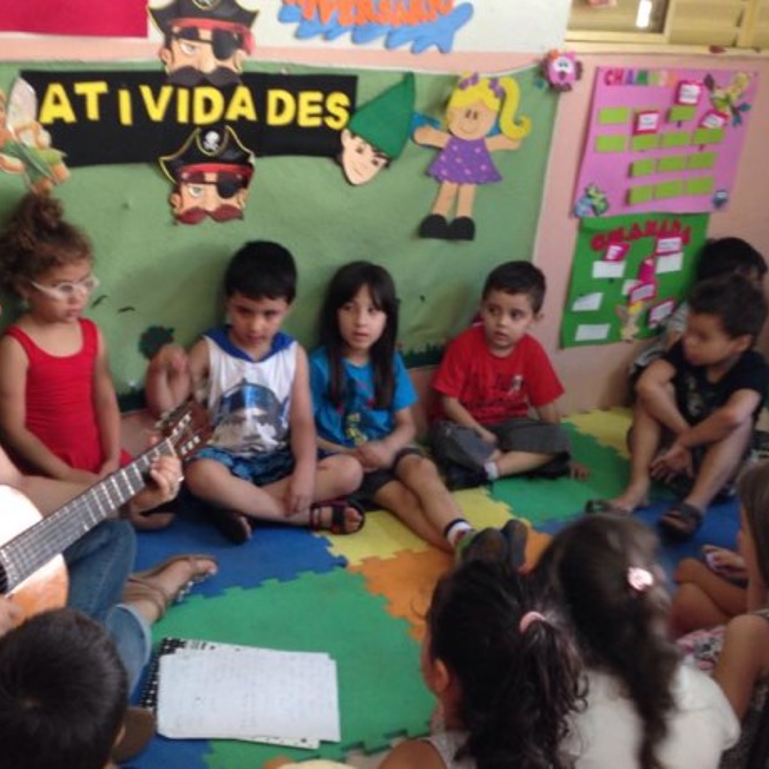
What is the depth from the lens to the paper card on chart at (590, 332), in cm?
340.0
